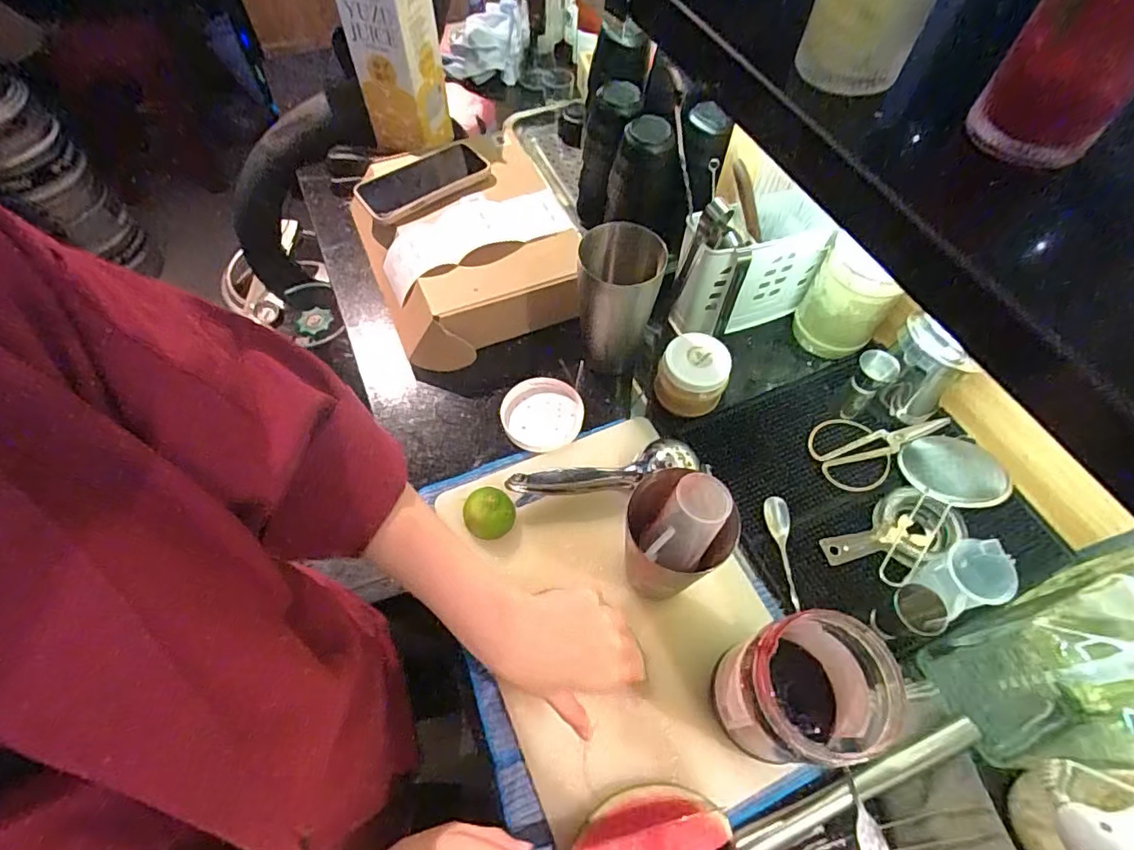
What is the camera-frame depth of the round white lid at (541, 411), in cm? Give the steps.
Edge pixels: (499, 415), (584, 415)
Real size across the view ~ 9.7 cm
Size in pixels = 584 - 499 = 85 px
Focal length ~ 560 px
Depth = focal length * real size / size in pixels = 560 * 9.7 / 85 = 63.9 cm
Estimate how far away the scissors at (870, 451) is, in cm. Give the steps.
Edge pixels: (812, 428), (946, 427)
Real size across the view ~ 14.8 cm
Size in pixels = sqrt((946 - 812)**2 + (428 - 427)**2) = 134 px
Depth = focal length * real size / size in pixels = 560 * 14.8 / 134 = 61.9 cm
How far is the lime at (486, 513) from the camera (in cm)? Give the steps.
Edge pixels: (489, 486), (489, 541)
Real size across the view ~ 5.3 cm
Size in pixels = 541 - 486 = 55 px
Depth = focal length * real size / size in pixels = 560 * 5.3 / 55 = 54.0 cm
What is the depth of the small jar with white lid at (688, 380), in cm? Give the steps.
Edge pixels: (692, 332), (692, 418)
Real size across the view ~ 9.4 cm
Size in pixels = 418 - 332 = 86 px
Depth = focal length * real size / size in pixels = 560 * 9.4 / 86 = 61.2 cm
